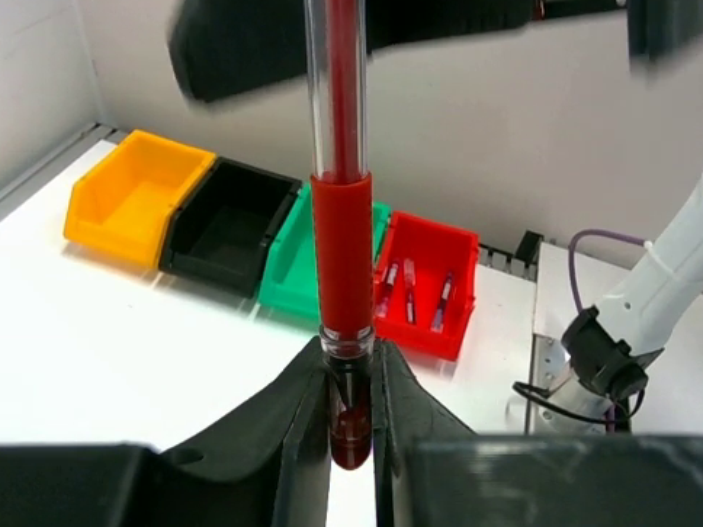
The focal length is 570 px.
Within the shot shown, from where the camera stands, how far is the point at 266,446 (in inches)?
3.10

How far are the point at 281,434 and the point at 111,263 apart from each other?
0.697m

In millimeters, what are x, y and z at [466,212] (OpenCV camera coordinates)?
(184, -81, 904)

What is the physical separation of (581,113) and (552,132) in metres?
0.045

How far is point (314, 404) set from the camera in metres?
0.101

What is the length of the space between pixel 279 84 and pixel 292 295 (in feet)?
1.864

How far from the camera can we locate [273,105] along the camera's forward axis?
876 mm

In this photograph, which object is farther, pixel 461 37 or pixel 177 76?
pixel 461 37

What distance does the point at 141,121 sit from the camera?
0.964 metres

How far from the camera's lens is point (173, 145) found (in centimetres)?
78.1

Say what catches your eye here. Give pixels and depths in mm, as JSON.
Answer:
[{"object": "red pen", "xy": [339, 243], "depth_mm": 99}, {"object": "red bin", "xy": [414, 343], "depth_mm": 672}]

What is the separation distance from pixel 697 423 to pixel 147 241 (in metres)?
0.712

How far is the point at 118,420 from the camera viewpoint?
574mm

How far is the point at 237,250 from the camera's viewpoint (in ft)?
2.508

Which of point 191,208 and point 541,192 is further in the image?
point 541,192

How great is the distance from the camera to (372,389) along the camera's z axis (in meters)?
0.106

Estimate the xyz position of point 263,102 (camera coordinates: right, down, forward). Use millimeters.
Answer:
(-133, -244, 877)

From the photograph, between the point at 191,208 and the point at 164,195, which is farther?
the point at 164,195
